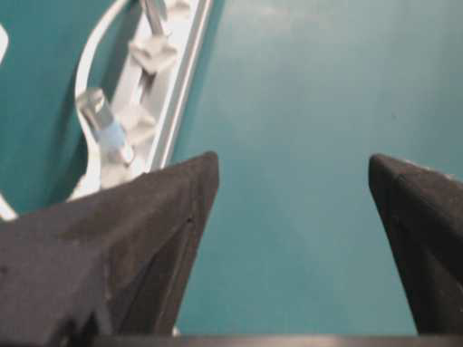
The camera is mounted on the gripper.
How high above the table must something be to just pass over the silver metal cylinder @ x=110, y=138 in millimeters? 83
